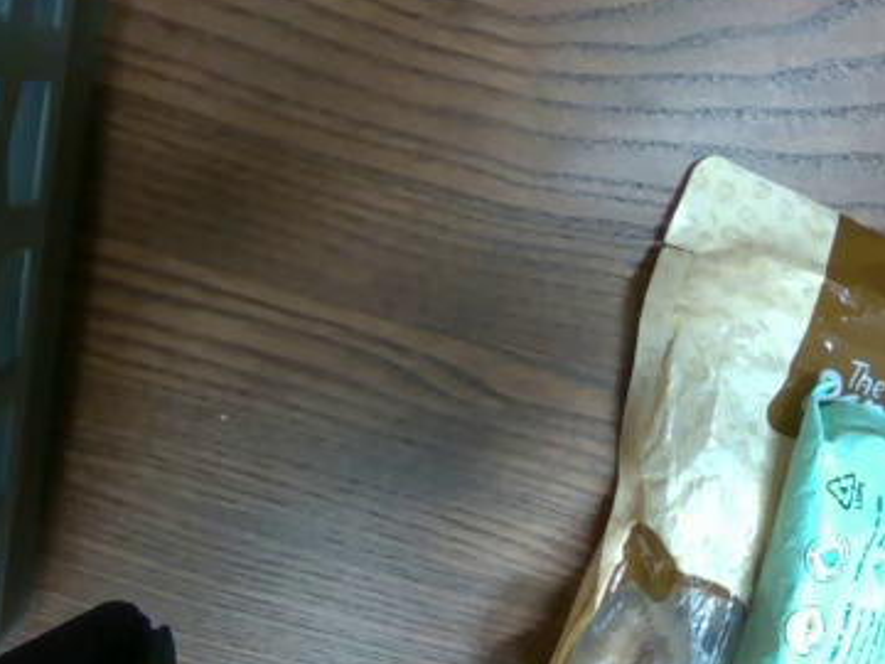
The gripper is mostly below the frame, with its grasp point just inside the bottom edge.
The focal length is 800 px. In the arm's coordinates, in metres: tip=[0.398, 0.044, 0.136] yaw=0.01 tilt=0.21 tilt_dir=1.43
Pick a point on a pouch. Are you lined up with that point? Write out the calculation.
Pouch: at (736, 416)
Spot straight below the gripper: (522, 363)
Offset right in the image ≈ 0.056 m
Offset up in the image ≈ -0.009 m
Image right, in the arm's axes = (cos(yaw), sin(yaw)) = (cos(0.01), sin(0.01)) = (1.000, 0.010)
Image up, in the arm's axes = (-sin(yaw), cos(yaw)) = (-0.010, 1.000)
Move = offset right · image right + offset up · image up = 0.056 · (1.000, 0.010) + (-0.009) · (-0.010, 1.000) = (0.056, -0.008) m
New position = tip + move = (0.398, 0.044) + (0.056, -0.008) = (0.454, 0.036) m
Length of the move = √(0.056² + (-0.008)²) = 0.057 m
Lined up (within 0.02 m)? 0.057 ≥ 0.02, so no
